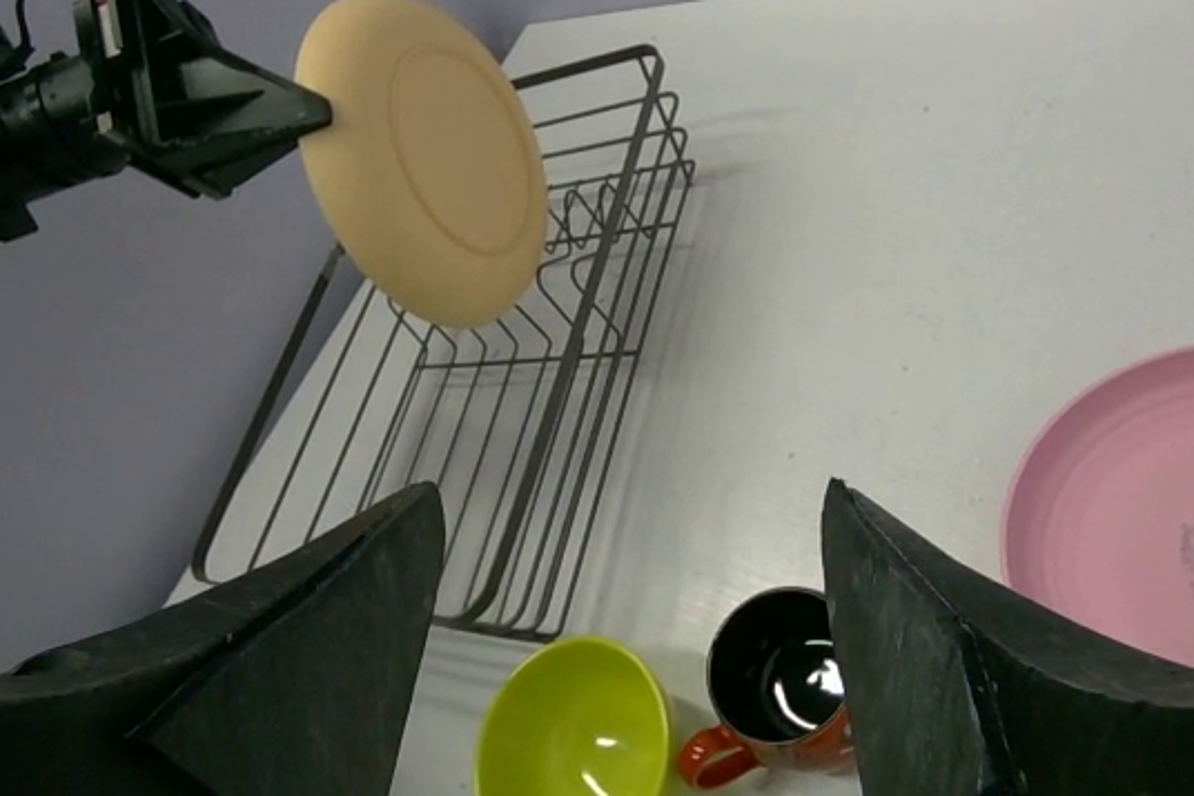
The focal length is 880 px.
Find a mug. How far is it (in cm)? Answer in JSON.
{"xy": [771, 672], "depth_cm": 43.4}
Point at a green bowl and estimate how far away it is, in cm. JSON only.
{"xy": [575, 743], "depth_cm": 46.1}
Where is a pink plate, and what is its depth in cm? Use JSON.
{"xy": [1179, 520], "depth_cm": 39.4}
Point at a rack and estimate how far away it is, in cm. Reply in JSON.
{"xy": [504, 413], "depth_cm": 65.0}
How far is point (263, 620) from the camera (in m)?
0.09
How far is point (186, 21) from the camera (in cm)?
43.6
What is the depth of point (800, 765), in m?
0.39
